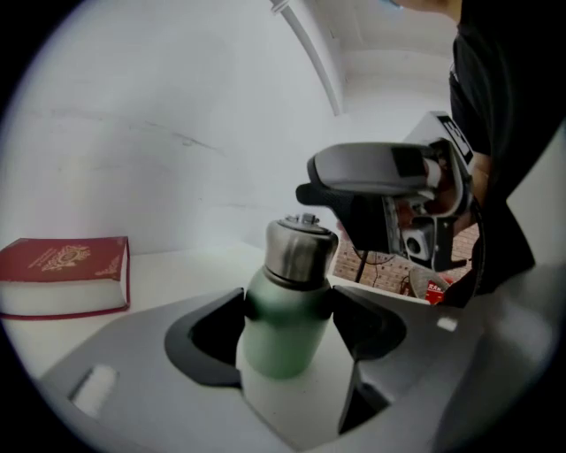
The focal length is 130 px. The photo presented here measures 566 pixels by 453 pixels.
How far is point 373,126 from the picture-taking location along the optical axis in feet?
3.971

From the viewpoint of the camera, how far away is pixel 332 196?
0.135 metres

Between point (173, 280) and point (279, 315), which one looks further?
point (173, 280)

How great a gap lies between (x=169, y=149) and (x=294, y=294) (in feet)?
1.241

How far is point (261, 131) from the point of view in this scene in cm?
44.8

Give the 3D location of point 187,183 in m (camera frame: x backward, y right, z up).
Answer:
(-0.287, -0.245, 0.106)

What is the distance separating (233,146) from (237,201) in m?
0.179

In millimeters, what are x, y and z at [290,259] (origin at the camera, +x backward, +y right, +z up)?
(-87, 4, -23)

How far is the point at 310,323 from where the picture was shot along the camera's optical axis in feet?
0.291

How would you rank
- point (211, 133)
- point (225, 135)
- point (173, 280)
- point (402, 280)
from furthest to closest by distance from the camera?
point (402, 280), point (225, 135), point (211, 133), point (173, 280)

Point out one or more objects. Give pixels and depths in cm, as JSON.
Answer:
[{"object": "green bottle", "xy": [281, 333], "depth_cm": 8.6}, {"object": "steel lid", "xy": [299, 249], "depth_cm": 8.4}]

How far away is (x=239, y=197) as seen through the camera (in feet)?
1.441

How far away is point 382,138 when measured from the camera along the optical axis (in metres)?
1.186

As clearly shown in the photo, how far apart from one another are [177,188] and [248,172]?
0.247m

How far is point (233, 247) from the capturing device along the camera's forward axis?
1.364 feet

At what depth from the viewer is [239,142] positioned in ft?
1.258

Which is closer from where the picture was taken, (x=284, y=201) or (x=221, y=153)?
(x=221, y=153)

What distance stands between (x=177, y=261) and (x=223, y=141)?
1.142ft
